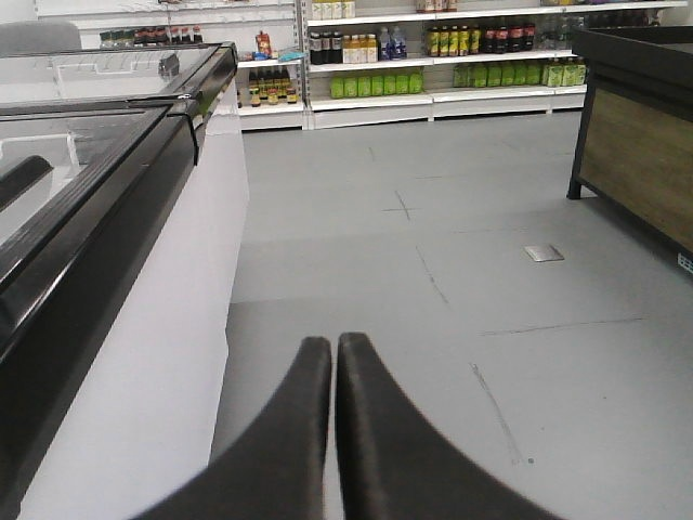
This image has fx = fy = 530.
The white freezer cabinet near (131, 358) appears at a camera distance of 535 mm.
Between the surface at (113, 403) and the surface at (596, 286), the lens is nearest to the surface at (113, 403).
Judging by eye, the surface at (302, 236) is 2302 mm from the camera.
Straight-line distance, the white freezer cabinet near (131, 358) to the surface at (302, 236): 1772 mm.
The actual distance between the surface at (113, 403) and the surface at (602, 98) is close to 2293 mm.
Between the surface at (364, 476) and the surface at (602, 98), the one more in the foreground is the surface at (364, 476).
Looking at the surface at (121, 433) and the surface at (455, 462), the one further back is the surface at (121, 433).
